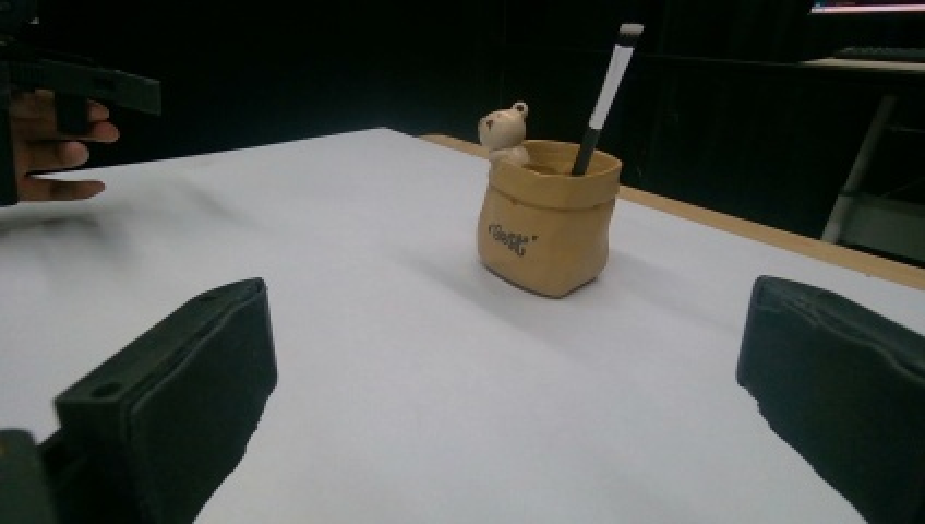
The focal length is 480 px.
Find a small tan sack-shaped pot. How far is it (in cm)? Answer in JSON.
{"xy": [548, 208], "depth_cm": 26.3}
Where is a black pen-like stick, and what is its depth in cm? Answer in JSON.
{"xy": [631, 29], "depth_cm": 20.0}
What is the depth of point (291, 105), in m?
1.21
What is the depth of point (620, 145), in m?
1.62
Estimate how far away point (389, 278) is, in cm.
30.8
